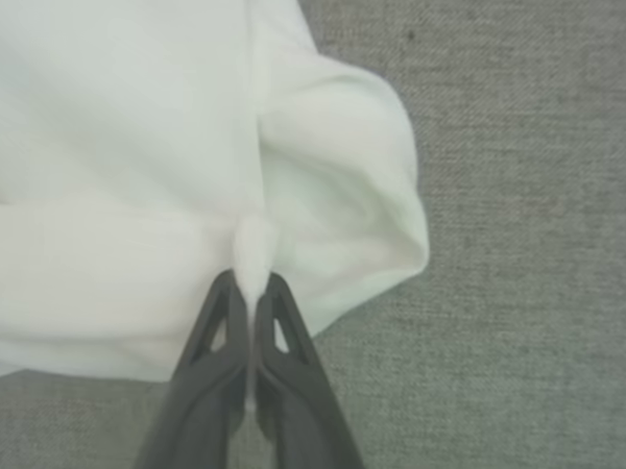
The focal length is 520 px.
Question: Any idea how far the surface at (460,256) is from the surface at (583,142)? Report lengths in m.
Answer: Approx. 0.034 m.

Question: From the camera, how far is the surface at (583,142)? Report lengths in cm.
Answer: Approx. 11.7 cm.

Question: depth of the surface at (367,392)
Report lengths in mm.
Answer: Approx. 119 mm.

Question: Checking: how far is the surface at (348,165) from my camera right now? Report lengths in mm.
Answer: Approx. 102 mm.

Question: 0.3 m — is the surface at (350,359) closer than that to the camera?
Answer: Yes.

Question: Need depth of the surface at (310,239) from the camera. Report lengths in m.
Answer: Approx. 0.110 m.

